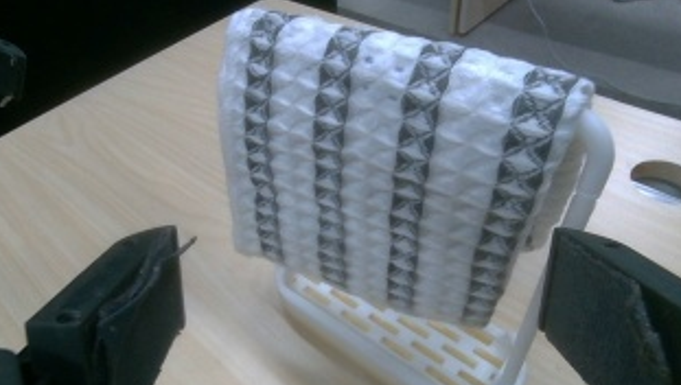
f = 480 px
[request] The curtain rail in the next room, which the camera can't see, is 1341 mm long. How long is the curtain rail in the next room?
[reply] The curtain rail in the next room is 1341 mm long.
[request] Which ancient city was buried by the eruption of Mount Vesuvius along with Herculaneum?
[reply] Pompeii
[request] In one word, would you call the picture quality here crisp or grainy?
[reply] Grainy
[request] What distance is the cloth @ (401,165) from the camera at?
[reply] 0.174 meters
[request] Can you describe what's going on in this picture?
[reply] A white textured cloth with dark patterned stripes hangs over a white rack with a slotted base, standing on a light wood-grain table. Dark gripper fingers reach in from the lower left and right. Behind the table there is a very dark area on the left and a grey floor toward the upper right.
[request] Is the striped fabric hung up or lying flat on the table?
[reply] Hung over a rack
